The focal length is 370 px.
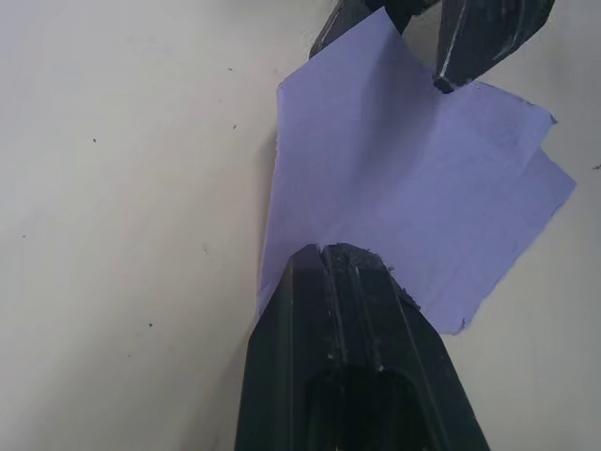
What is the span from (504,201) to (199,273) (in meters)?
0.097

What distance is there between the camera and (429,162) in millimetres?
113

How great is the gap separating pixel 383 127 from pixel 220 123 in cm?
5.6

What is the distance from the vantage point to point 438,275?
105 millimetres

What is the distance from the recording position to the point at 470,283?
0.108 meters

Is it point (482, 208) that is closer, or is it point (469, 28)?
point (469, 28)

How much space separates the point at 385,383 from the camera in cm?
5.7

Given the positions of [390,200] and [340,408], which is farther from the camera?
[390,200]

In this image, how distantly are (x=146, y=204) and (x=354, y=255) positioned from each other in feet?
0.223

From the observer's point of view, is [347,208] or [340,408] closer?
[340,408]

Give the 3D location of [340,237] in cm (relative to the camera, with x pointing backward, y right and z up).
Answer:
(-10.1, 1.1, -0.3)

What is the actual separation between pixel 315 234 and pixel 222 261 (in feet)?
0.091

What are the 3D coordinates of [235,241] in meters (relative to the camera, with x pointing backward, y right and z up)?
(-0.107, -0.019, -0.005)

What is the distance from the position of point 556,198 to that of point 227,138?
0.381 ft

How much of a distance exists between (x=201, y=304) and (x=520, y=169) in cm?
11.1

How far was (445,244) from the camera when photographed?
0.108 metres

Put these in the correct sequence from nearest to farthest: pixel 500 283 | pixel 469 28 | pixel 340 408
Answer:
pixel 340 408
pixel 469 28
pixel 500 283

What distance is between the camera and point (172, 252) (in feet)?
0.343

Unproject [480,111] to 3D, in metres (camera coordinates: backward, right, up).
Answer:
(-0.124, 0.061, 0.038)

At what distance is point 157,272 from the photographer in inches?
3.99

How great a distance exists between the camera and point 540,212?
123 millimetres

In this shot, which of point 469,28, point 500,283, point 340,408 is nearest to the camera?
point 340,408

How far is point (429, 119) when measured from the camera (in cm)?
11.6
